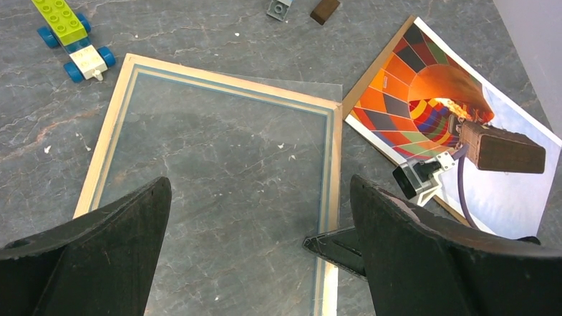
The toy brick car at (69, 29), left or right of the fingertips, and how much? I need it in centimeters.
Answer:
Left by 23.6 cm
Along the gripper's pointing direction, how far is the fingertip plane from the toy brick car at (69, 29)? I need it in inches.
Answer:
10.7 in
